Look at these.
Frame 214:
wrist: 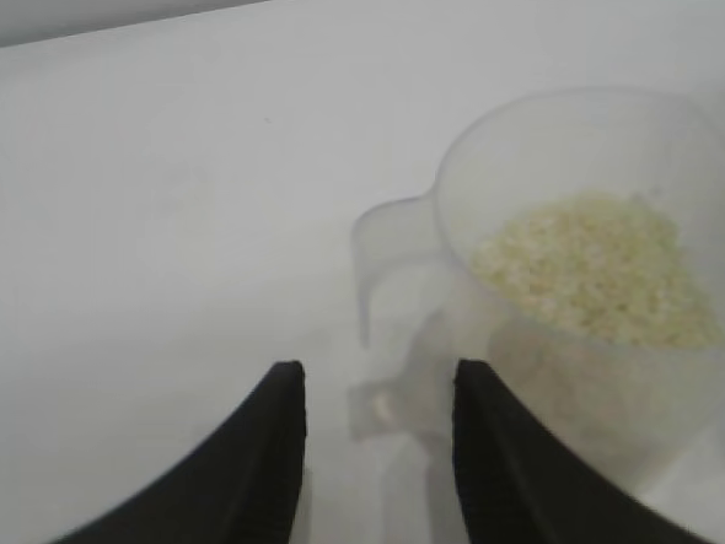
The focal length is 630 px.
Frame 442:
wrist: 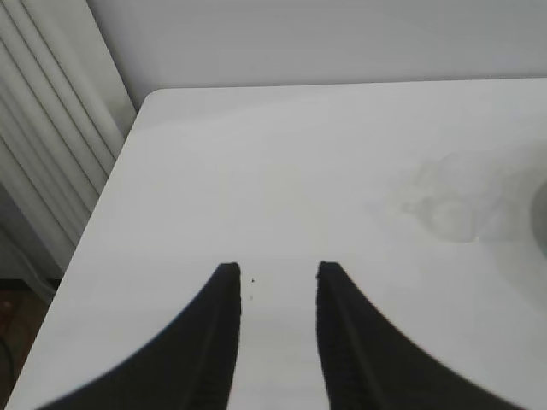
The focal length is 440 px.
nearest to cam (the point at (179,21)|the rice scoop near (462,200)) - the rice scoop near (462,200)
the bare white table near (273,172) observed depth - 58.2 cm
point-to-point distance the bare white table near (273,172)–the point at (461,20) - 34.4 cm
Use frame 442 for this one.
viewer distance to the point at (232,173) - 59.0 cm
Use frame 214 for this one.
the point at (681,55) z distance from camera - 28.6 cm
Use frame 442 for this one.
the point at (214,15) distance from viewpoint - 64.9 cm
